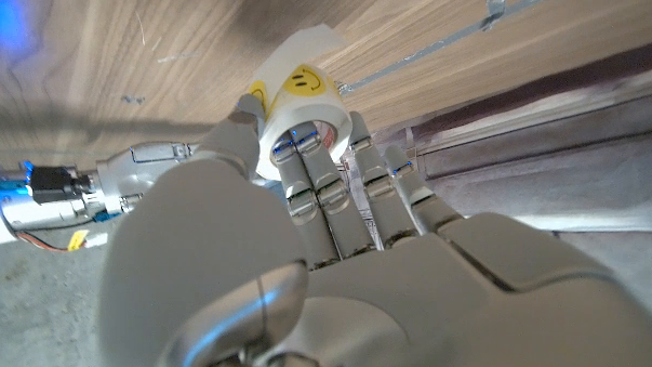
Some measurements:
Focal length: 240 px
the surface at <563, 113> depth value (metres) = 0.38
the surface at <41, 31> depth estimate (metres) = 0.16
the tape roll near <304, 109> distance from viewpoint (metres) = 0.13
depth of the surface at <604, 169> (metres) = 0.35
viewer distance to the surface at <542, 175> (metres) = 0.39
